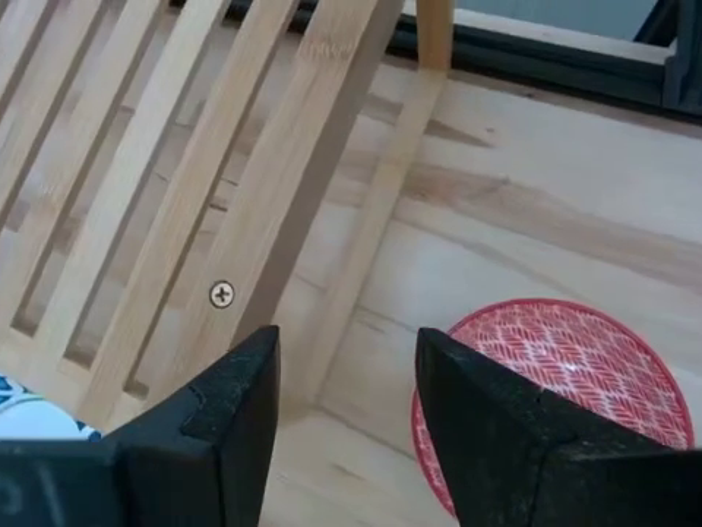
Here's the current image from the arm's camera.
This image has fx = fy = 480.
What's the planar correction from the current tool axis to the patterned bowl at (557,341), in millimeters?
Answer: 119 mm right, 66 mm down.
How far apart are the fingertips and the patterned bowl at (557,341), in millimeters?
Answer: 180 mm.
